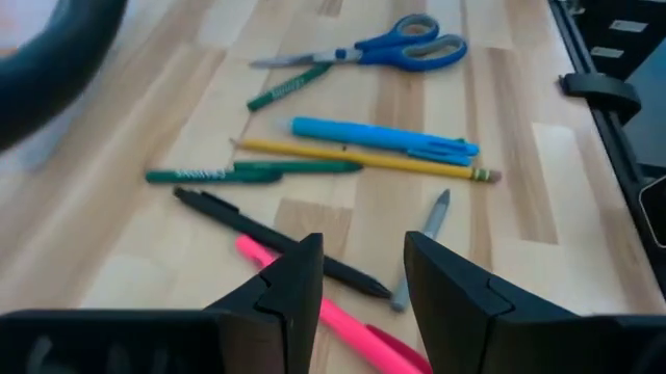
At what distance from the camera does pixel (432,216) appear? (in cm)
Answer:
21.0 cm.
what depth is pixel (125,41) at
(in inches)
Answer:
12.0 in.
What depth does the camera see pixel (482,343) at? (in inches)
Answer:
2.4 in.
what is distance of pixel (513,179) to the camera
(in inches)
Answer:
9.4 in.
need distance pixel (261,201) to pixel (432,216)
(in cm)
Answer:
10.8 cm.
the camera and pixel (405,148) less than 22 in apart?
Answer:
Yes.
